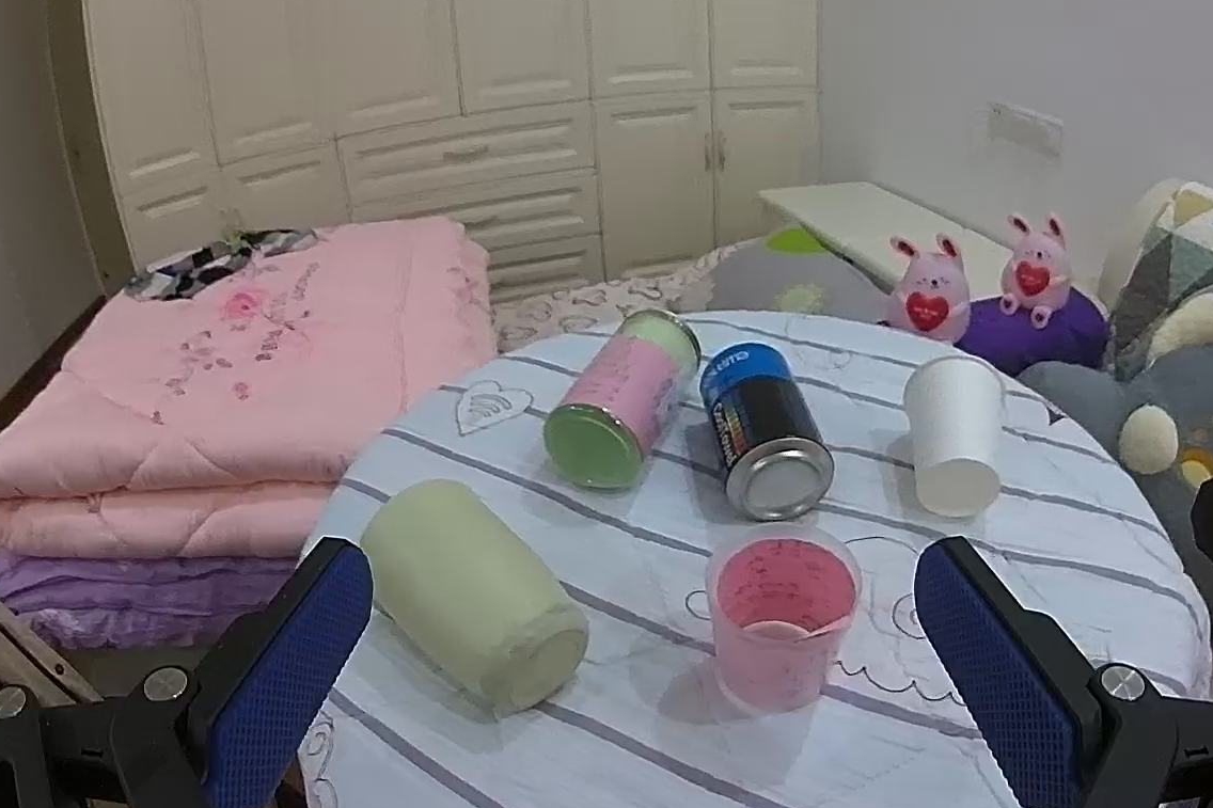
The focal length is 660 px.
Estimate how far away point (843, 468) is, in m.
0.417
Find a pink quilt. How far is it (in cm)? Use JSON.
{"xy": [205, 424], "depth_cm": 76.2}
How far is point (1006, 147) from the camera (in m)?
1.335
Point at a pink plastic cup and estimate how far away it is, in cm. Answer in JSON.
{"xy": [787, 587], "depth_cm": 29.5}
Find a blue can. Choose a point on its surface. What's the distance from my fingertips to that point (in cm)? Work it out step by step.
Where the fingertips would meet: pixel (638, 526), depth ≈ 13.1 cm
Blue can: pixel (774, 458), depth ≈ 35.8 cm
Forward = object depth - fingertip depth = 35.8 - 13.1 = 22.7 cm
Right of the fingertips ≈ 7.5 cm
Down from the fingertips ≈ 2.3 cm
Distance = √(forward² + right² + down²) = √(22.7² + 7.5² + 2.3²) = 24.0 cm
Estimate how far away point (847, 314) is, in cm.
121.4
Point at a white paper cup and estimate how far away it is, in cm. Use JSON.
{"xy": [952, 399], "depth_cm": 37.5}
